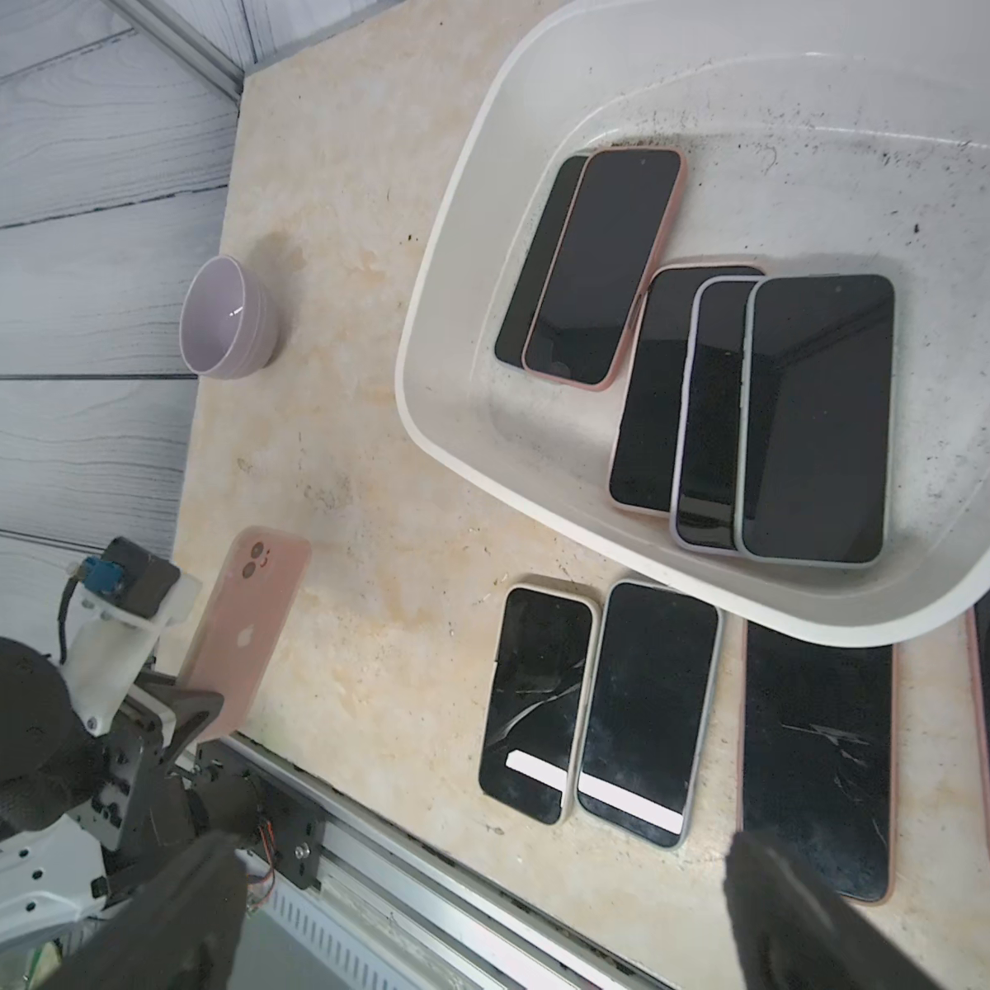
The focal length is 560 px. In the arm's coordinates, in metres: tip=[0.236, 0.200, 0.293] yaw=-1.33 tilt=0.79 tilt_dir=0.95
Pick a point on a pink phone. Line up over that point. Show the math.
Pink phone: at (248, 633)
Going straight down, the gripper lands at: (749, 663)
Offset right in the image ≈ -0.292 m
Offset up in the image ≈ 0.009 m
Image right, in the arm's axes = (cos(yaw), sin(yaw)) = (cos(-1.33), sin(-1.33)) = (0.238, -0.971)
Image up, in the arm's axes = (-sin(yaw), cos(yaw)) = (0.971, 0.238)
Move = offset right × image right + offset up × image up = -0.292 × (0.238, -0.971) + 0.009 × (0.971, 0.238) = (-0.061, 0.286) m
New position = tip + move = (0.236, 0.200) + (-0.061, 0.286) = (0.175, 0.486) m
Distance to move = √((-0.061)² + 0.286²) = 0.292 m
Lined up before the move (within 0.02 m)? 0.292 ≥ 0.02, so no
